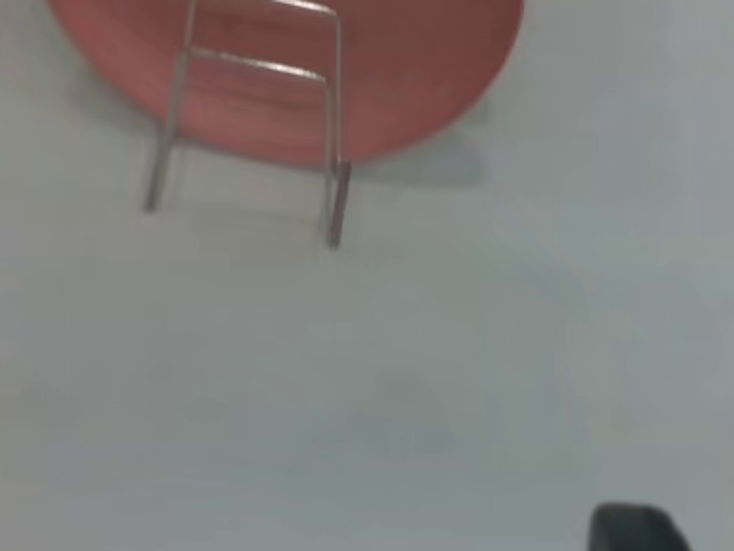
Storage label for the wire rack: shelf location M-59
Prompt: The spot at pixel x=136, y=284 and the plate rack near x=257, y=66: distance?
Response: 11.4 cm

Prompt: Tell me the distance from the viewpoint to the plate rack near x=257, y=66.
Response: 53.0 cm

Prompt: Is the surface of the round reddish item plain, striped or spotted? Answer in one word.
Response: Plain

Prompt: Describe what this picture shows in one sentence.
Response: A bent metal wire rack sits over a round reddish dish on a pale grey surface, with part of a dark object at the bottom right edge.

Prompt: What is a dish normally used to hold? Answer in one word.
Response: Food

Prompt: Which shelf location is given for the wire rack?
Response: M-59

